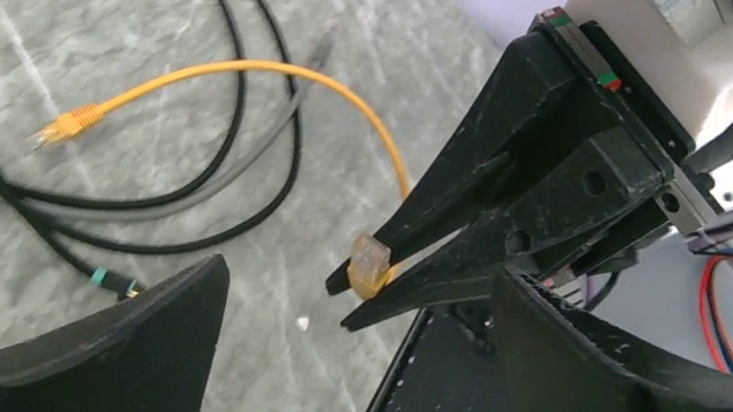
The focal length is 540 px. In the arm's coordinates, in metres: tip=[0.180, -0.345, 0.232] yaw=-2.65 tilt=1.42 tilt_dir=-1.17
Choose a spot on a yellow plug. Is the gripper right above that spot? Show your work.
Yellow plug: at (73, 122)
Spot straight below the gripper: (168, 392)
Gap right in the picture ≈ -0.089 m
Gap up in the picture ≈ 0.129 m
Picture right, in the arm's axes = (cos(yaw), sin(yaw)) = (cos(-2.65), sin(-2.65)) = (-0.882, -0.472)
Picture up, in the arm's axes = (-sin(yaw), cos(yaw)) = (0.472, -0.882)
Move = gap right · picture right + gap up · picture up = -0.089 · (-0.882, -0.472) + 0.129 · (0.472, -0.882) = (0.139, -0.072) m
Target = tip + move = (0.180, -0.345) + (0.139, -0.072) = (0.319, -0.417) m
Length of the move = √(0.139² + (-0.072)²) = 0.157 m
Lined up (within 0.02 m)? 0.157 ≥ 0.02, so no
